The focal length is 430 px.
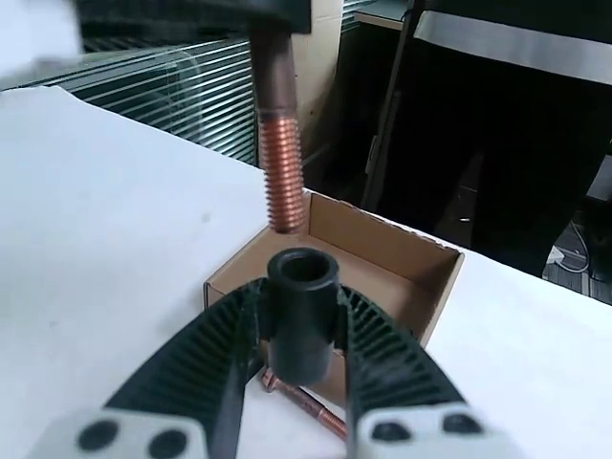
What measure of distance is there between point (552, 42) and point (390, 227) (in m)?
0.456

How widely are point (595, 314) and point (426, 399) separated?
0.394 m

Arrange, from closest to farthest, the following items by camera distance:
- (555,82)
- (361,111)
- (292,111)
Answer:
(292,111)
(555,82)
(361,111)

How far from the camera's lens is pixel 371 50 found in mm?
1745

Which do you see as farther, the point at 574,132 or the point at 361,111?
the point at 361,111

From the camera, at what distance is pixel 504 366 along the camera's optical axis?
13.43 inches

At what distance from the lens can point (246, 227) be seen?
443mm

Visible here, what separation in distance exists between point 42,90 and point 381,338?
71.9cm

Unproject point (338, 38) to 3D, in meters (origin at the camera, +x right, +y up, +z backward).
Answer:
(0.081, 0.649, -1.468)

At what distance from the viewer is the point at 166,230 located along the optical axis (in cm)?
42.2

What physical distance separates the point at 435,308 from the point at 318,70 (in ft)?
4.036

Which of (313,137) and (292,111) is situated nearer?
(292,111)

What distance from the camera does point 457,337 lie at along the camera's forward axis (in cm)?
35.9

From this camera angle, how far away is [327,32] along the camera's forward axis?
54.06 inches

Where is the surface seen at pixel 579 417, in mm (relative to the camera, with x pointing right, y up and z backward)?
(193, -137, -313)

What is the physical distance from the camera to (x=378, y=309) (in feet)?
0.397

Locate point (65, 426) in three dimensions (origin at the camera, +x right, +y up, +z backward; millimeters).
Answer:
(-45, -35, -77)

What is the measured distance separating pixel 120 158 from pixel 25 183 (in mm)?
103

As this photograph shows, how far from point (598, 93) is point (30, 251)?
786mm

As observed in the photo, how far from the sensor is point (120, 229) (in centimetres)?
41.5

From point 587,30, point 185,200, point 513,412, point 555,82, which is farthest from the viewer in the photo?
point 555,82

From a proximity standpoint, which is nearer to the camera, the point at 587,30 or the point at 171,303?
the point at 171,303

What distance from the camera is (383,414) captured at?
0.082 metres
